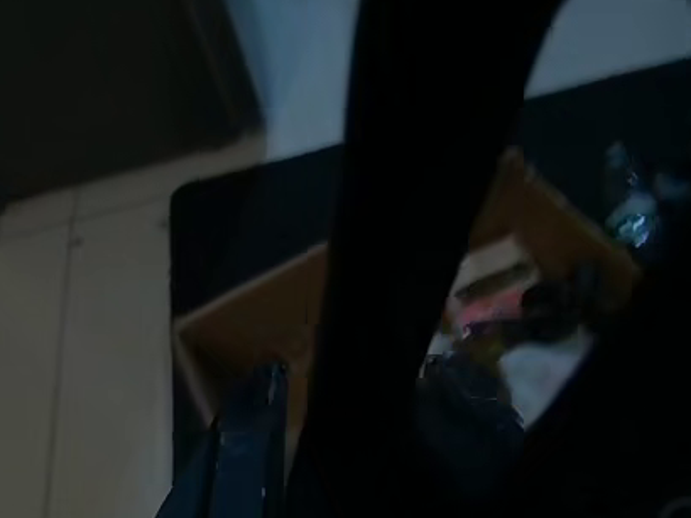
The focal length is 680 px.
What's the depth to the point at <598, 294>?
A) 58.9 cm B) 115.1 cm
A
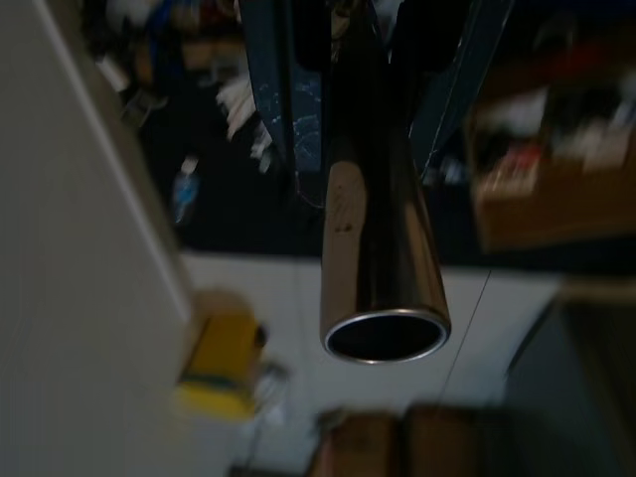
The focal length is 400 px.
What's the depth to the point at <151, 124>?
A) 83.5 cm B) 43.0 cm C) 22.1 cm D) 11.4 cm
A
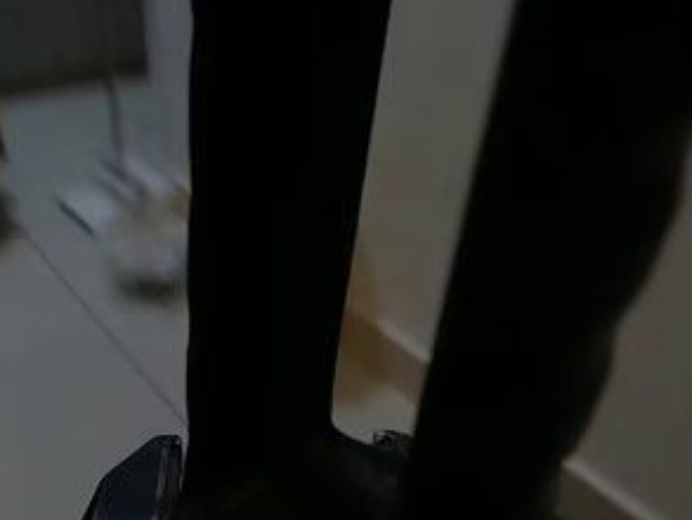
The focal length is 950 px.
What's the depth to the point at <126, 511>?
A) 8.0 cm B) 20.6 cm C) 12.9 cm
A
